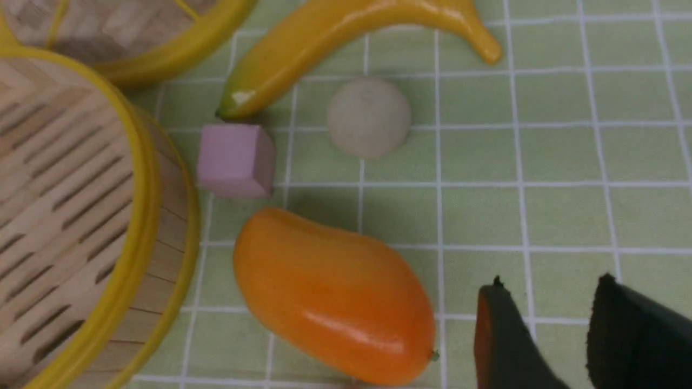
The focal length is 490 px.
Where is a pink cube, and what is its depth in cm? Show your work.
Location: (236, 149)
Endpoints: (199, 159), (274, 163)
Span in the image = √((274 − 199)² + (163 − 159)²) = 75 px
Actual span ≈ 4.7 cm
Depth = focal length × actual span ÷ span in the image = 490 × 4.7 ÷ 75 = 30.7 cm
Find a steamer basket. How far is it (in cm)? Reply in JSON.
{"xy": [99, 212], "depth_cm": 29.1}
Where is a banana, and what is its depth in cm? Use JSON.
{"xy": [327, 22], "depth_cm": 32.0}
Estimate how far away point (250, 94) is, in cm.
31.8
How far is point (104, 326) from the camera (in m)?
0.233
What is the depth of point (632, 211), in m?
0.282
